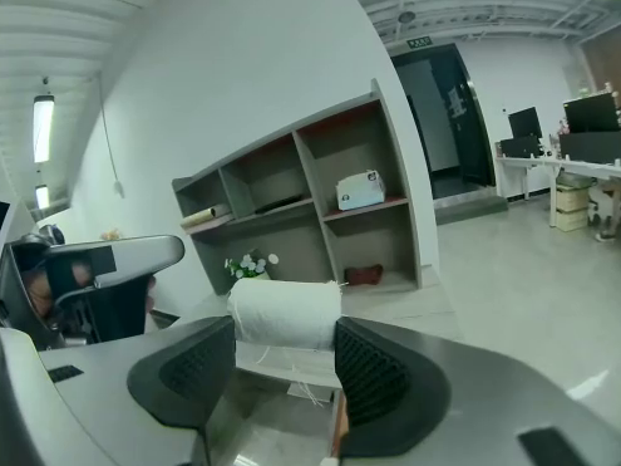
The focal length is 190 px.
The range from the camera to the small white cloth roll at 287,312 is 7.7 cm.
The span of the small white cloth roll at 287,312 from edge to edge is 2.9 cm.
